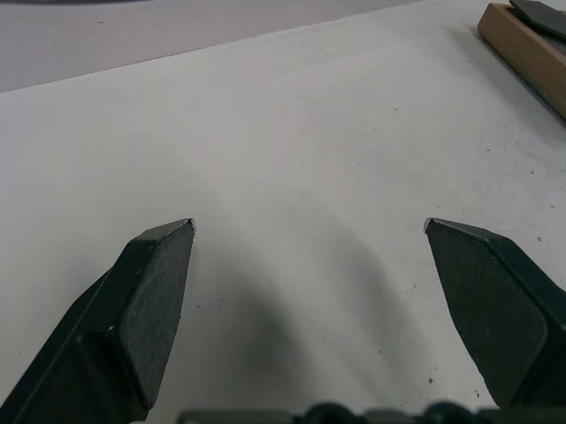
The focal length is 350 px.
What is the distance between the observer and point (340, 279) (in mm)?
128

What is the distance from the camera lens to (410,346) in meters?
0.12

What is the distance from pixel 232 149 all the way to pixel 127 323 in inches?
4.50

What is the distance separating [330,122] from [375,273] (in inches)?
3.62

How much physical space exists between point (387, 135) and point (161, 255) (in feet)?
0.49

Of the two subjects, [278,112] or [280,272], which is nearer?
[280,272]

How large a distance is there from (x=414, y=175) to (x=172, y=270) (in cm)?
13.1

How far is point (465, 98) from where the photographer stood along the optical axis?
228 mm

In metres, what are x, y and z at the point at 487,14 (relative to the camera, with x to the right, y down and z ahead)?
(0.163, -0.159, 0.274)

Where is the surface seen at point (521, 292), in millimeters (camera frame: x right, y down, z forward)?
(44, 15, 64)

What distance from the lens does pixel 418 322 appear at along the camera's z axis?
0.12m

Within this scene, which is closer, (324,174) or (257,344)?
(257,344)

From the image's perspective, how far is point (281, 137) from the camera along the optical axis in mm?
175

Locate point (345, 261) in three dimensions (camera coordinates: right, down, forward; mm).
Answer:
(24, 19, 133)

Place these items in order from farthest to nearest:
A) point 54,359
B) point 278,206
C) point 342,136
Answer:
1. point 342,136
2. point 278,206
3. point 54,359

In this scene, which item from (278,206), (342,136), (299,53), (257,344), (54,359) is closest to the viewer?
(54,359)

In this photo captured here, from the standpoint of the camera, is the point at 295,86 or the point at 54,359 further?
the point at 295,86

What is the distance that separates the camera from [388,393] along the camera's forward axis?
0.11 m

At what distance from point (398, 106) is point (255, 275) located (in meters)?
0.14

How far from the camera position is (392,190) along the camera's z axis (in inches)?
6.38

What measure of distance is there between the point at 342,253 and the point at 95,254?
89 mm

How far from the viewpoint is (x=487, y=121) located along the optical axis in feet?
0.70

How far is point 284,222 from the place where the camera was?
0.463 feet
